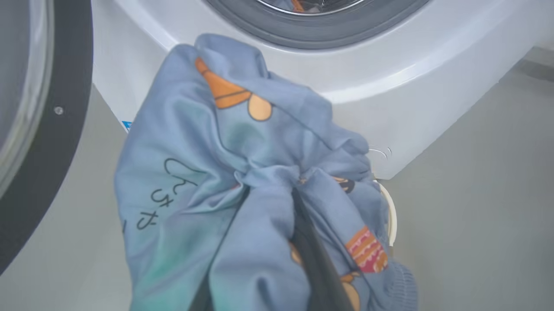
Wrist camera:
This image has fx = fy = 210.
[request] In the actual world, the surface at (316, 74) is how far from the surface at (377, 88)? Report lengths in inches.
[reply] ~3.5 in
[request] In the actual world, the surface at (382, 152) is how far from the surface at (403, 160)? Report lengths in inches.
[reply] ~2.4 in
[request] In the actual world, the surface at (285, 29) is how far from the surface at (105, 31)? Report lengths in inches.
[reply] ~8.5 in
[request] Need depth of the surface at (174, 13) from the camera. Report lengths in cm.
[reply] The surface at (174, 13) sits about 24.0 cm away.
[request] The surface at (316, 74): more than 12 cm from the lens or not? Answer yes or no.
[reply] yes
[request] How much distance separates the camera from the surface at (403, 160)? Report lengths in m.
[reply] That's 0.439 m.
